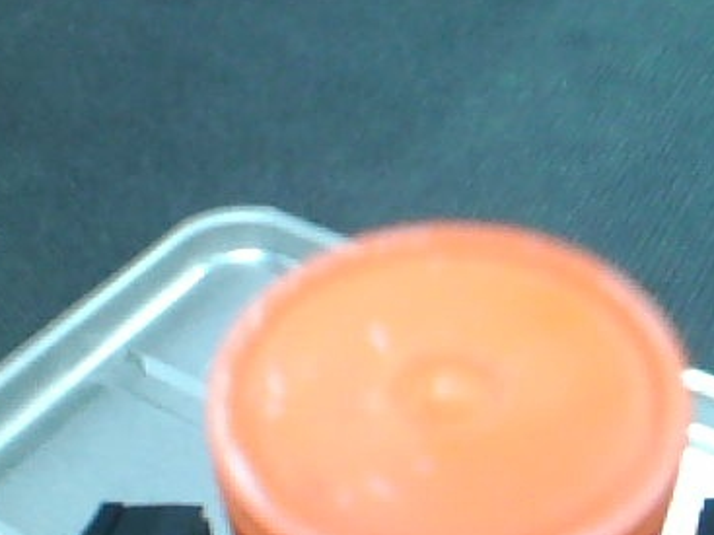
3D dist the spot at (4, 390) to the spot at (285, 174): 9.3 cm
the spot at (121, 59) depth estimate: 30.9 cm
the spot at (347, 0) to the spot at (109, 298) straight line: 16.2 cm
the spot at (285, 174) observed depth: 25.9 cm
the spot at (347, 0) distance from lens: 33.5 cm
